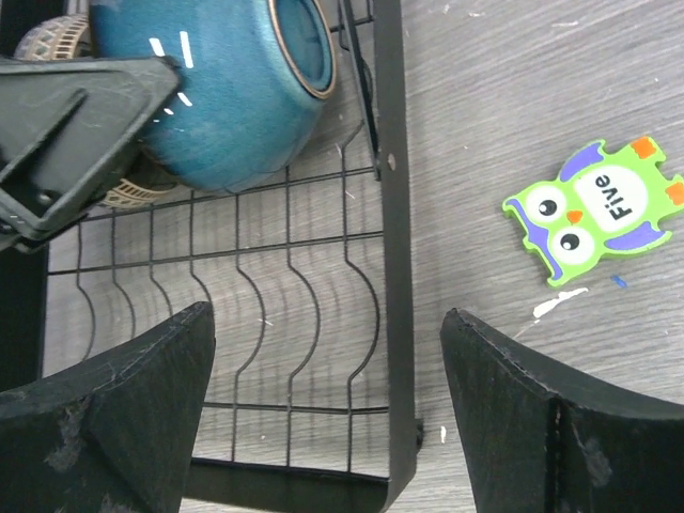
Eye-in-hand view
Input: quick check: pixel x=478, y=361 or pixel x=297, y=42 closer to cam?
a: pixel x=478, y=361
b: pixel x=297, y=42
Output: a
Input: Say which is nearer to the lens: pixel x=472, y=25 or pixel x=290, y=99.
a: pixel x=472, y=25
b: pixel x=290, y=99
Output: b
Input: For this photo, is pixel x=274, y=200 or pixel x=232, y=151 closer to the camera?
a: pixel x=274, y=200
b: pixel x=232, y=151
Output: b
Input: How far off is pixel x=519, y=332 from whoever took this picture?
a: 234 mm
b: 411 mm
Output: a
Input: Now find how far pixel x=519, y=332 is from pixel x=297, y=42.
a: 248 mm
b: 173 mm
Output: b
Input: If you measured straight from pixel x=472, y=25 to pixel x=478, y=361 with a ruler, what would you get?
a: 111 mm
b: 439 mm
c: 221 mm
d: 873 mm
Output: c
